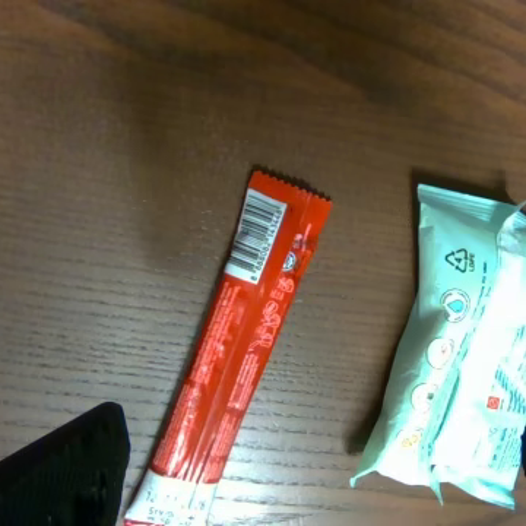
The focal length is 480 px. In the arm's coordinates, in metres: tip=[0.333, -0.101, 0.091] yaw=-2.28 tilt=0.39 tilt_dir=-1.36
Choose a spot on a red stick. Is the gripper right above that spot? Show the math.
Red stick: at (240, 351)
Going straight down, the gripper lands at: (260, 316)
Offset right in the picture ≈ -0.008 m
Offset up in the picture ≈ -0.014 m
Picture right, in the arm's axes = (cos(yaw), sin(yaw)) = (cos(-2.28), sin(-2.28)) = (-0.651, -0.759)
Picture up, in the arm's axes = (-sin(yaw), cos(yaw)) = (0.759, -0.651)
Move = offset right × picture right + offset up × picture up = -0.008 × (-0.651, -0.759) + (-0.014) × (0.759, -0.651) = (-0.005, 0.015) m
Goal = tip + move = (0.333, -0.101) + (-0.005, 0.015) = (0.328, -0.086) m
Length of the move = √((-0.005)² + 0.015²) = 0.016 m
Lined up (within 0.02 m)? 0.016 < 0.02, so yes
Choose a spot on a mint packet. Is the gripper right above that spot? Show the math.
Mint packet: at (479, 358)
Going straight down, the gripper lands at: (260, 316)
Offset right in the picture ≈ 0.087 m
Offset up in the picture ≈ -0.018 m
Picture right, in the arm's axes = (cos(yaw), sin(yaw)) = (cos(-2.28), sin(-2.28)) = (-0.651, -0.759)
Picture up, in the arm's axes = (-sin(yaw), cos(yaw)) = (0.759, -0.651)
Move = offset right × picture right + offset up × picture up = 0.087 × (-0.651, -0.759) + (-0.018) × (0.759, -0.651) = (-0.070, -0.054) m
Goal = tip + move = (0.333, -0.101) + (-0.070, -0.054) = (0.263, -0.155) m
Length of the move = √((-0.070)² + (-0.054)²) = 0.088 m
Lined up (within 0.02 m)? 0.088 ≥ 0.02, so no
